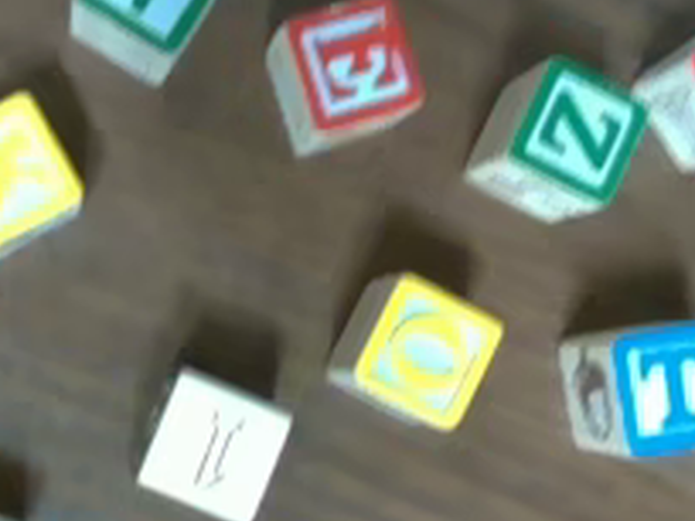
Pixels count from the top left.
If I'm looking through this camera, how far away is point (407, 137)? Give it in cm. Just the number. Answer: 32
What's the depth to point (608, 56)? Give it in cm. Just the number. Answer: 34
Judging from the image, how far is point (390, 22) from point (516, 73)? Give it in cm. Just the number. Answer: 6
